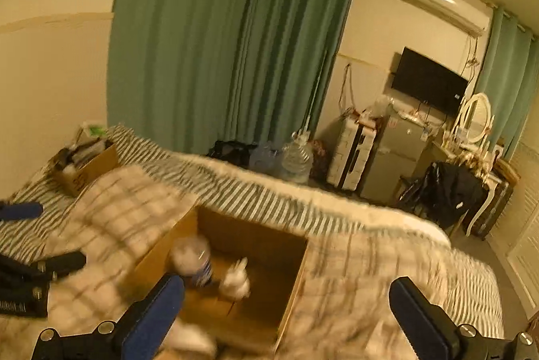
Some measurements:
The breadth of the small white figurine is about 0.04m.
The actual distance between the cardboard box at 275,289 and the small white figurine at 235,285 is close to 0.08m.
